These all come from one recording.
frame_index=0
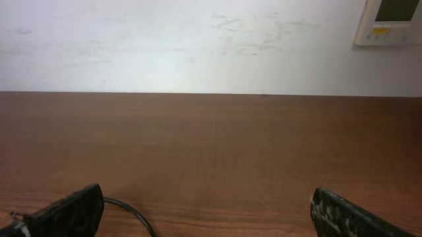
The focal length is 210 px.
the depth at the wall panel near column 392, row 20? Somewhere near 508 millimeters.
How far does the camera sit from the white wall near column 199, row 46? 573 millimeters, roughly.
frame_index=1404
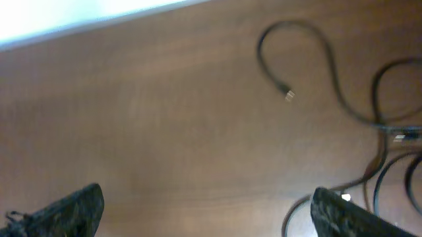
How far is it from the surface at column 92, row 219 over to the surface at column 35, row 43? Roughly 603 millimeters.
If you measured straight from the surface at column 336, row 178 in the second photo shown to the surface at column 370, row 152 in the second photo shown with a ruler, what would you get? That's roughly 74 millimeters.
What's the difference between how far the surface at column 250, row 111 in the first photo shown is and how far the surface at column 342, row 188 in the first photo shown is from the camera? by 224 millimeters
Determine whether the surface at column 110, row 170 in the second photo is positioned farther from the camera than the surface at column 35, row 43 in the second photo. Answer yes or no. No
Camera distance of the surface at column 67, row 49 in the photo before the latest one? The surface at column 67, row 49 in the photo before the latest one sits about 600 millimeters away.
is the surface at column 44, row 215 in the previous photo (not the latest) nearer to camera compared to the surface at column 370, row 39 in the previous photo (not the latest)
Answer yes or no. Yes
